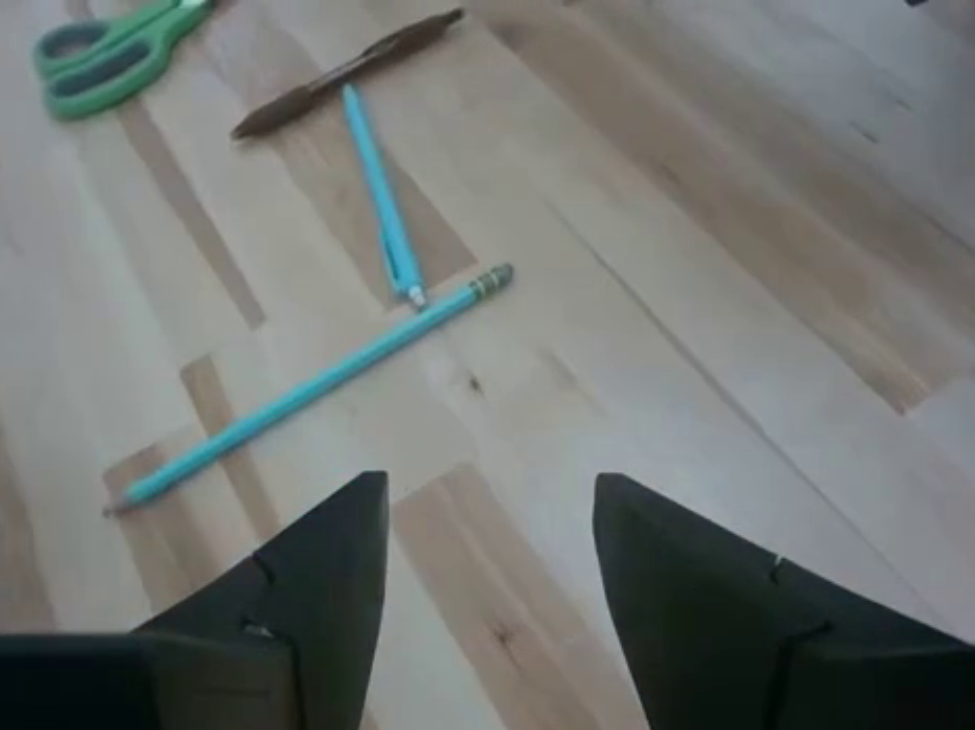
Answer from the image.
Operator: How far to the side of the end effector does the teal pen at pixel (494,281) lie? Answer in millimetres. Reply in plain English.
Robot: The horizontal offset in the image from the tool tip to the teal pen at pixel (494,281) is 17 mm to the right.
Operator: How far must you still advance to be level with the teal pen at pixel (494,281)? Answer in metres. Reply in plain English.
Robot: The axial distance from the jaws to the teal pen at pixel (494,281) is 0.187 m.
